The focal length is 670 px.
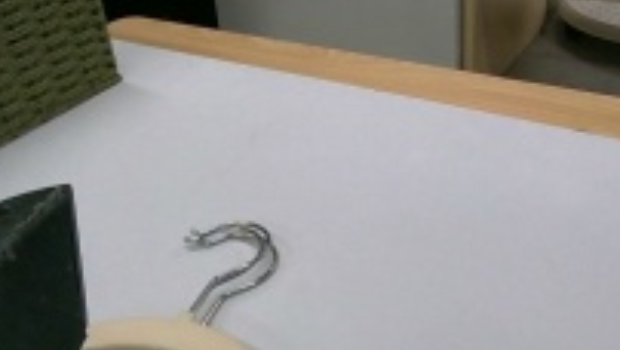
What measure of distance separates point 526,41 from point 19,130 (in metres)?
1.693

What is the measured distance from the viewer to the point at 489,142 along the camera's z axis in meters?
0.438

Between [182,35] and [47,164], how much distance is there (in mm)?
277

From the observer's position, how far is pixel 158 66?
60.3cm

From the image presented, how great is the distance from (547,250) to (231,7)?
1629 mm

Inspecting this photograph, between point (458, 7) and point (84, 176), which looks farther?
point (458, 7)

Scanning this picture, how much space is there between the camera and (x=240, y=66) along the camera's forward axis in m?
0.584

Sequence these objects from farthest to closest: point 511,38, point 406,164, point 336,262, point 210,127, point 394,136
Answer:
point 511,38, point 210,127, point 394,136, point 406,164, point 336,262

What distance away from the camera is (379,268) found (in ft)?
1.146

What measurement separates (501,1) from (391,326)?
5.047ft

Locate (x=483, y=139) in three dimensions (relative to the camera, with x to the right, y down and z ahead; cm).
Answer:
(11.5, -2.3, 44.2)

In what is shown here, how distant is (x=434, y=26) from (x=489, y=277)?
52.85 inches

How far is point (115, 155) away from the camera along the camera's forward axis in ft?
1.568

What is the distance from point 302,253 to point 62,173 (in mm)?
199

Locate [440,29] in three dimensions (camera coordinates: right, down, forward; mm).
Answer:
(312, -349, 1593)

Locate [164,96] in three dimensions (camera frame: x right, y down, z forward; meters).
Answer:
(-0.120, -0.064, 0.550)

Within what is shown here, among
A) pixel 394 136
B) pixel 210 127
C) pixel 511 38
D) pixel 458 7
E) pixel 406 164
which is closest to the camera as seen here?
pixel 406 164

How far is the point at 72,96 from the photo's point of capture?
0.545m

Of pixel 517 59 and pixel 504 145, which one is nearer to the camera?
pixel 504 145

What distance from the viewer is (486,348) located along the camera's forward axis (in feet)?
0.973

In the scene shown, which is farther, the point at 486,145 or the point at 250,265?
the point at 486,145

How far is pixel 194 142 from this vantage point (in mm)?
482

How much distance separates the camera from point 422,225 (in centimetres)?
37.4
